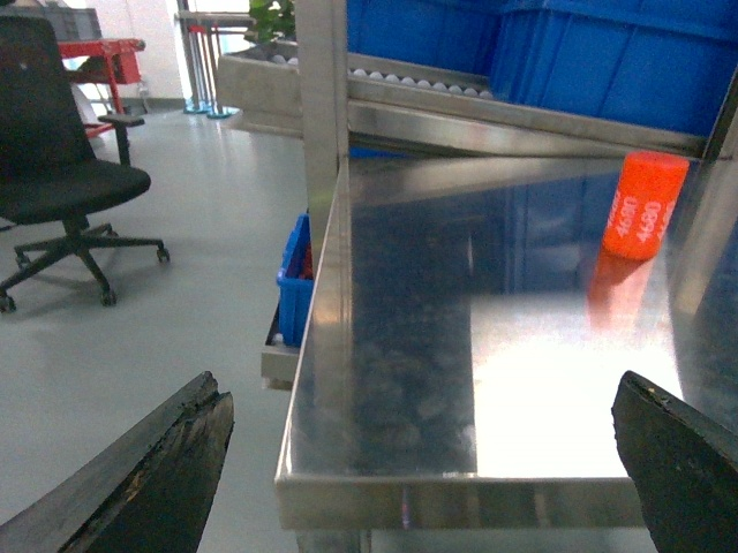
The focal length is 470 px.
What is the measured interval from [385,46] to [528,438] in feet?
3.646

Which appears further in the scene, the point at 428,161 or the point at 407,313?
the point at 428,161

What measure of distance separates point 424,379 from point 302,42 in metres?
0.514

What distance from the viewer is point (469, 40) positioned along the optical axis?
1.133 meters

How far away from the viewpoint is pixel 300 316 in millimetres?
960

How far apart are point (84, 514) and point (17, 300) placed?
2.187 meters

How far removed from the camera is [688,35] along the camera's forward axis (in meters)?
0.688

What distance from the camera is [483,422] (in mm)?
241

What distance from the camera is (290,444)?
0.752 ft

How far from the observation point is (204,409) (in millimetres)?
88

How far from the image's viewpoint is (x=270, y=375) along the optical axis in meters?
0.971

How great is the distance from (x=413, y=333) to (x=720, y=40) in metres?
0.736

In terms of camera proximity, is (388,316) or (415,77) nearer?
(388,316)

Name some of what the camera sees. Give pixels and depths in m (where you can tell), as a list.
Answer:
- steel table (518,358): 0.287 m
- office chair (69,172)

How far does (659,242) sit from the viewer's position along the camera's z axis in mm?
405

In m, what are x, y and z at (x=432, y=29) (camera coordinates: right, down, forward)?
(0.128, -0.623, 1.111)

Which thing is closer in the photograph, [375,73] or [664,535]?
[664,535]

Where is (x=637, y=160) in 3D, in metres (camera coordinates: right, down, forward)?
(0.212, -0.104, 0.379)
